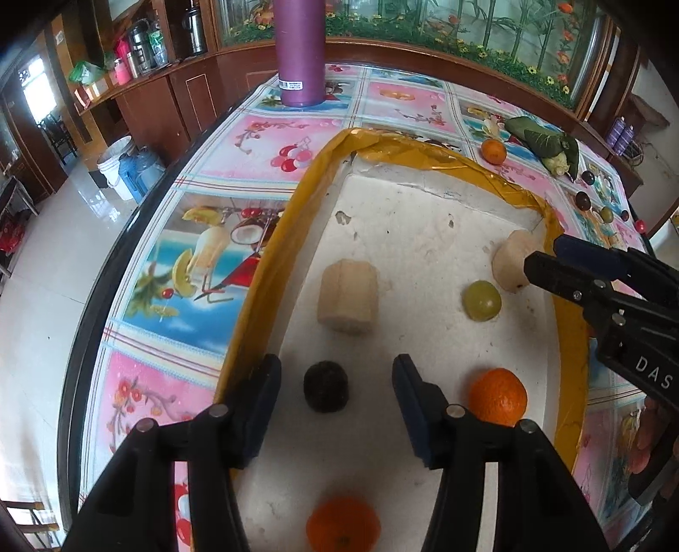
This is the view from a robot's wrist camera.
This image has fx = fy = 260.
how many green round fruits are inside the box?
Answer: There is one green round fruit in the box.
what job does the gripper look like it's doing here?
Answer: It looks like it's picking up or placing small pieces of produce in a shallow box.
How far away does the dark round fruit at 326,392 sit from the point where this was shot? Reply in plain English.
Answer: In camera coordinates, the dark round fruit at 326,392 has a depth of 11.2 centimetres.
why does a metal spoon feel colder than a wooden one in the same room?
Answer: Metal conducts heat away from your hand faster than wood does.
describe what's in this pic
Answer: A black gripper is over a white shallow box with yellow-taped edges holding small fruits and pale cut chunks, on a table with a colorful patterned cover, with a purple bottle behind it.
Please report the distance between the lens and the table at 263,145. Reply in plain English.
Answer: The distance between the lens and the table at 263,145 is 23.4 centimetres.
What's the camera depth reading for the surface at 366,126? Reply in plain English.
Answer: From the lens, the surface at 366,126 is about 25.3 centimetres away.
